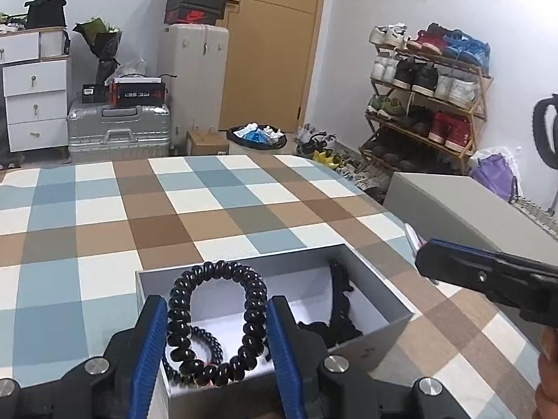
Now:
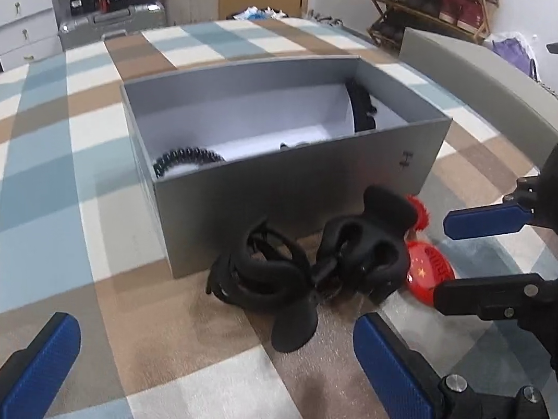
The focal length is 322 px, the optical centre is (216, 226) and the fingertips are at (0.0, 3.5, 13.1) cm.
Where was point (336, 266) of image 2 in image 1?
out of view
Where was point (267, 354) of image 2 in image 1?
out of view
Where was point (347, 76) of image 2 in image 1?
[331, 258]
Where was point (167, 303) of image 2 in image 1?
out of view
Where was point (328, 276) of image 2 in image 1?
out of view
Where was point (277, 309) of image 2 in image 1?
out of view
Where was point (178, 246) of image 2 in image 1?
out of view
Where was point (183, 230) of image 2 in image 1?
[183, 414]
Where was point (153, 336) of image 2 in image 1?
out of view
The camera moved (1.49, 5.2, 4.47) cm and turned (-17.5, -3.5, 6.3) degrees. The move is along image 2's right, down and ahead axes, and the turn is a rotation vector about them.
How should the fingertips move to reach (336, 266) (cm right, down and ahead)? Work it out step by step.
Same point in image 1: out of view, so can't triangulate
Estimated depth ≈ 13.0 cm
Right of the camera ≈ 5.1 cm
Down from the camera ≈ 1.7 cm
Offset = (right, down, depth) - fingertips = (5.1, 1.7, 13.0) - (0.0, 3.5, 13.1) = (5.1, -1.8, -0.1) cm
Would the fingertips close on that exact spot? no
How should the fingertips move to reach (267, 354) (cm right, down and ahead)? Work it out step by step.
Same point in image 1: out of view, so can't triangulate
Estimated depth ≈ 13.1 cm
Right of the camera ≈ 2.3 cm
Down from the camera ≈ 5.6 cm
Offset = (right, down, depth) - fingertips = (2.3, 5.6, 13.1) - (0.0, 3.5, 13.1) = (2.3, 2.1, 0.0) cm
Would the fingertips close on that exact spot? no
